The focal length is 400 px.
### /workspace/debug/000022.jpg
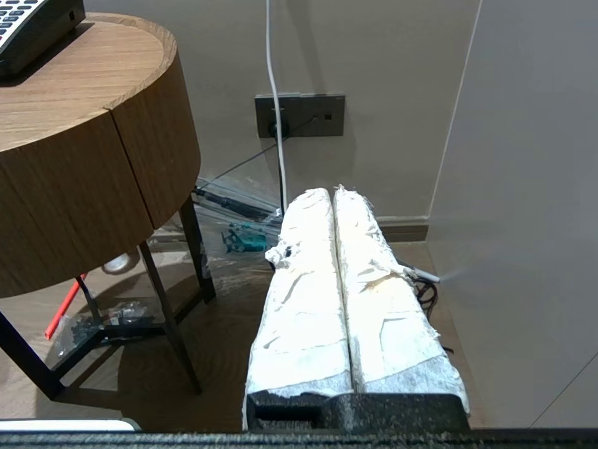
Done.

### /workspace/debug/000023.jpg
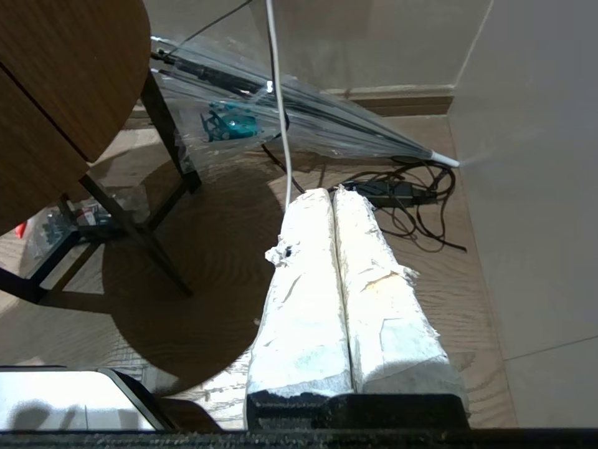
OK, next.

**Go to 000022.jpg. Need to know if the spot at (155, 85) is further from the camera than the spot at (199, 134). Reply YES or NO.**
NO

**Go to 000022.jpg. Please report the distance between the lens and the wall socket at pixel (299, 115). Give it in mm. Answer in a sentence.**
It's about 793 mm away.

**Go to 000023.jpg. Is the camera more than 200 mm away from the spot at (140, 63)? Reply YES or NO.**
YES

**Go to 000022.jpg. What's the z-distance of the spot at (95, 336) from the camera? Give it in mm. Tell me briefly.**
Estimated at 809 mm.

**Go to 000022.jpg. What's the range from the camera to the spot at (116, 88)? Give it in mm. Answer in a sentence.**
The depth is 388 mm.

